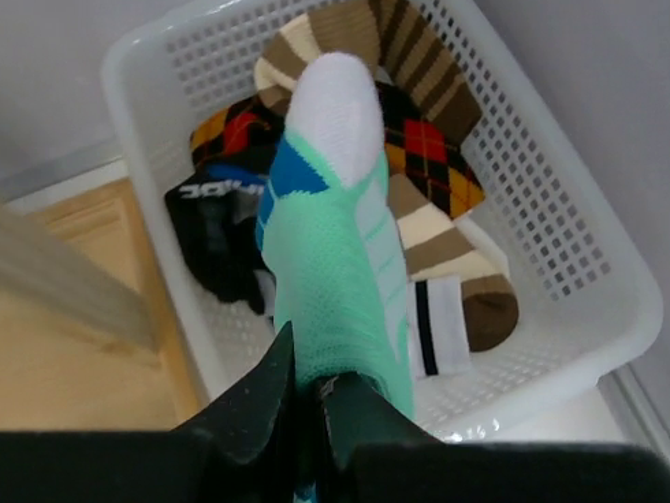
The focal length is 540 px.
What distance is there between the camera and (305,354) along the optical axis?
11.2 centimetres

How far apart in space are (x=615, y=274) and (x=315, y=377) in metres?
0.293

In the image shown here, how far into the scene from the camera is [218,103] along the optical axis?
17.83 inches

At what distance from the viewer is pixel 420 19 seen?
0.424 m

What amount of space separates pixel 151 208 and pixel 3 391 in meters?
0.205

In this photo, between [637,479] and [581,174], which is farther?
[581,174]

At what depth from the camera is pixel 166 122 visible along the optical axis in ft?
1.373

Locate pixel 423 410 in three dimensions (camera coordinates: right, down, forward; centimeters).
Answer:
(5.7, 10.4, 34.8)

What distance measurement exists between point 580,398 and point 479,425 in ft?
0.479

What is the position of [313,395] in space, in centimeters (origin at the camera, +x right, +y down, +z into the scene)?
(-0.4, 2.6, 9.4)

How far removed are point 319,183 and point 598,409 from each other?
1.202 feet

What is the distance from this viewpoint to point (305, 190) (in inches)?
4.83

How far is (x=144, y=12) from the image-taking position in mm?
390

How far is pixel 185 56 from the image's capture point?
1.341ft

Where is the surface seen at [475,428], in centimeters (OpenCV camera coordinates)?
(7.8, 9.9, 29.8)

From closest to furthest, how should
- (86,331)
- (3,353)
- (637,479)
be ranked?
1. (637,479)
2. (86,331)
3. (3,353)

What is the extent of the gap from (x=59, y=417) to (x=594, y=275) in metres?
0.396

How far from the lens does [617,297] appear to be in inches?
13.13

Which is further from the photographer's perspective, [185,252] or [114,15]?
[114,15]

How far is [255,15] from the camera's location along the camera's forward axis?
410 millimetres

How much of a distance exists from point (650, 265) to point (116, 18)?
16.40 inches

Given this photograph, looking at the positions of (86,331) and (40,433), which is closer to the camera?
(40,433)

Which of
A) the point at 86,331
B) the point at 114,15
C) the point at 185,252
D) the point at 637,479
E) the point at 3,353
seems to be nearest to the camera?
the point at 637,479
